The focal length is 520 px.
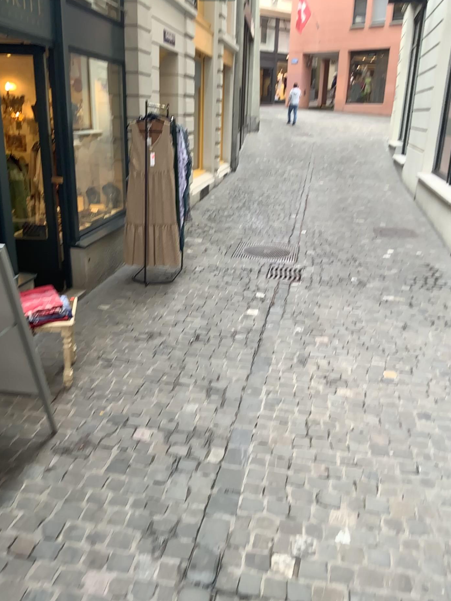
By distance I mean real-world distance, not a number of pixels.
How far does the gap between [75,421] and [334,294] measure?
2.78 metres

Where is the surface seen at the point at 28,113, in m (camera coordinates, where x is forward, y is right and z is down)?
(4.16, -1.58, -1.50)

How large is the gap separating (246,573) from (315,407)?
1298 millimetres

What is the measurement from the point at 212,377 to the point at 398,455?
1261mm

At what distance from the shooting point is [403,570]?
6.43 ft

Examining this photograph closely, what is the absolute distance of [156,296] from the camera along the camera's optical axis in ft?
15.6

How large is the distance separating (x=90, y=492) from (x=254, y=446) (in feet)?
2.75

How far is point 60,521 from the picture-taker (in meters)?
2.16

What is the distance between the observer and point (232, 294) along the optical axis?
4.78 metres

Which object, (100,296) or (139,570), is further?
(100,296)

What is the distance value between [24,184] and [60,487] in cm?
250

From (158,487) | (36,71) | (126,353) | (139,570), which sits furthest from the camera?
(36,71)

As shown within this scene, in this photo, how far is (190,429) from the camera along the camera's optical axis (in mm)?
2833

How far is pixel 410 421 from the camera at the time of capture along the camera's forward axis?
9.67 ft

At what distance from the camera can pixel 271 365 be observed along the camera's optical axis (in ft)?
11.9

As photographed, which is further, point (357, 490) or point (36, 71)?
point (36, 71)

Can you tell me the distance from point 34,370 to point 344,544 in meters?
1.60

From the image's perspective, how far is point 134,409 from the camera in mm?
3015

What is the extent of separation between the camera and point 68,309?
10.4 ft

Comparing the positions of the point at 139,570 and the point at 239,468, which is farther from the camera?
the point at 239,468

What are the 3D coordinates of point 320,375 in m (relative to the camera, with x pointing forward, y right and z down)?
(3.51, 0.64, 0.50)

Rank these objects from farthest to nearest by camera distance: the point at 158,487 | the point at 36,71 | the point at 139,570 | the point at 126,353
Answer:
the point at 36,71 → the point at 126,353 → the point at 158,487 → the point at 139,570

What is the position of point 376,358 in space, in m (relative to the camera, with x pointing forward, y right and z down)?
(3.75, 1.09, 0.41)
